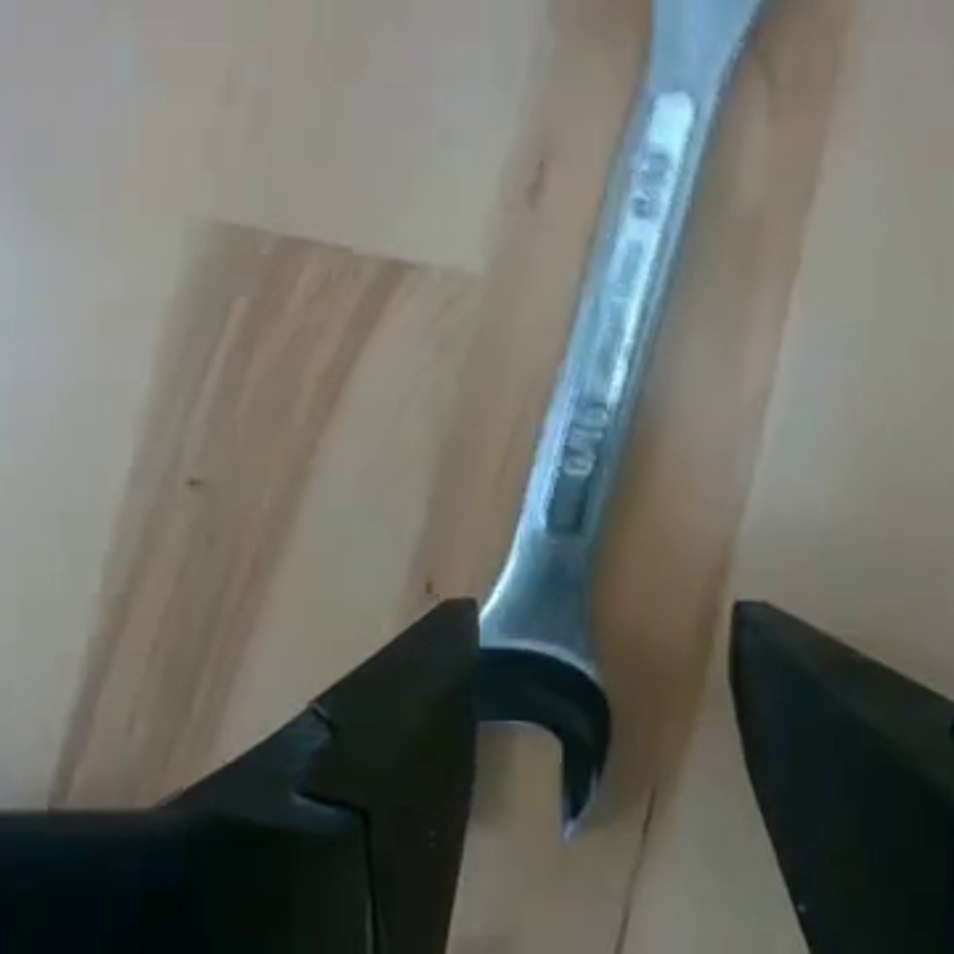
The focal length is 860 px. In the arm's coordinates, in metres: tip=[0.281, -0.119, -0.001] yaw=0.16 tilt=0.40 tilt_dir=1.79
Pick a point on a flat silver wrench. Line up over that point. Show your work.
Flat silver wrench: at (600, 422)
Spot straight below the gripper: (606, 628)
Offset right in the image ≈ -0.001 m
Offset up in the image ≈ 0.027 m
Image right, in the arm's axes = (cos(yaw), sin(yaw)) = (cos(0.16), sin(0.16)) = (0.987, 0.159)
Image up, in the arm's axes = (-sin(yaw), cos(yaw)) = (-0.159, 0.987)
Move = offset right × image right + offset up × image up = -0.001 × (0.987, 0.159) + 0.027 × (-0.159, 0.987) = (-0.005, 0.026) m
Goal = tip + move = (0.281, -0.119) + (-0.005, 0.026) = (0.276, -0.093) m
Length of the move = √((-0.005)² + 0.026²) = 0.026 m
Lined up before the move (within 0.02 m)? 0.026 ≥ 0.02, so no
